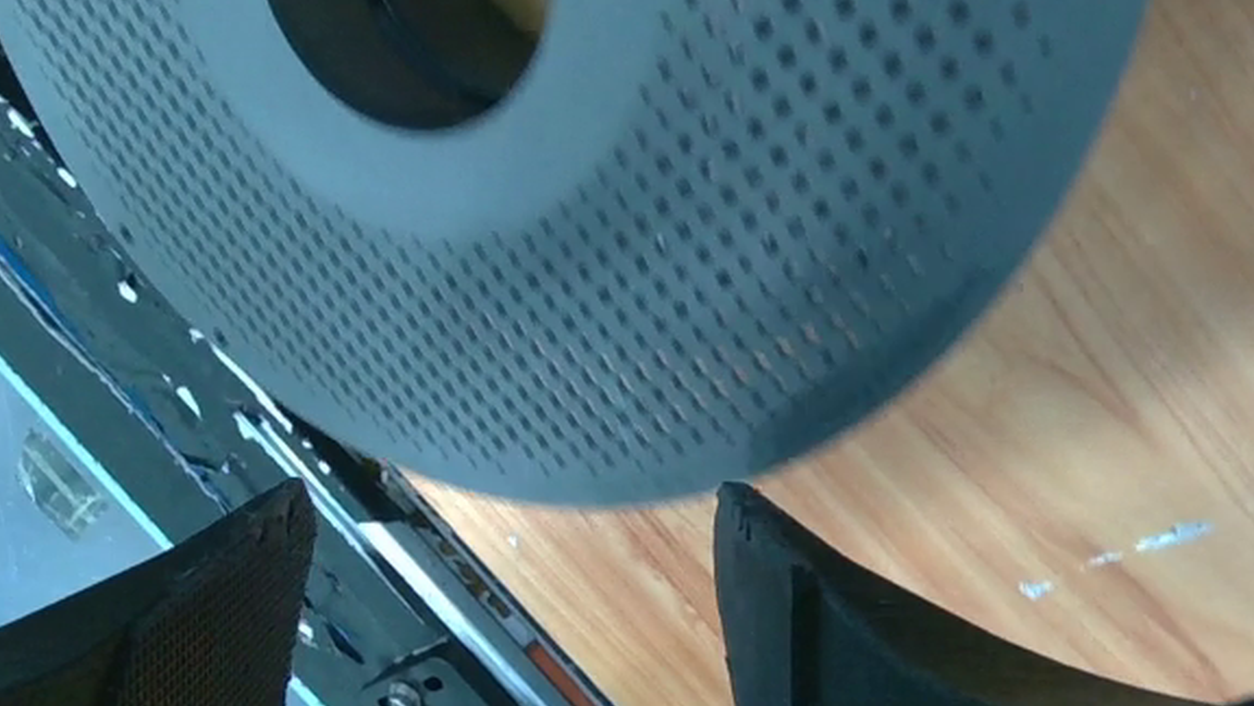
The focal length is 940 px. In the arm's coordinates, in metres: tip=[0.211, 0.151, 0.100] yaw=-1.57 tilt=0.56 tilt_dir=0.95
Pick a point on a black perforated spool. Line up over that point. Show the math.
Black perforated spool: at (584, 295)
Going straight down, the gripper lands at: (579, 432)
Gap right in the picture ≈ 0.000 m
Gap up in the picture ≈ 0.027 m
Picture right, in the arm's axes = (cos(yaw), sin(yaw)) = (cos(-1.57), sin(-1.57)) = (0.001, -1.000)
Picture up, in the arm's axes = (-sin(yaw), cos(yaw)) = (1.000, 0.001)
Move = gap right × picture right + gap up × picture up = 0.000 × (0.001, -1.000) + 0.027 × (1.000, 0.001) = (0.027, 0.000) m
Goal = tip + move = (0.211, 0.151) + (0.027, 0.000) = (0.238, 0.151) m
Distance to move = √(0.027² + 0.000²) = 0.027 m
Lined up before moving (within 0.02 m)? 0.027 ≥ 0.02, so no
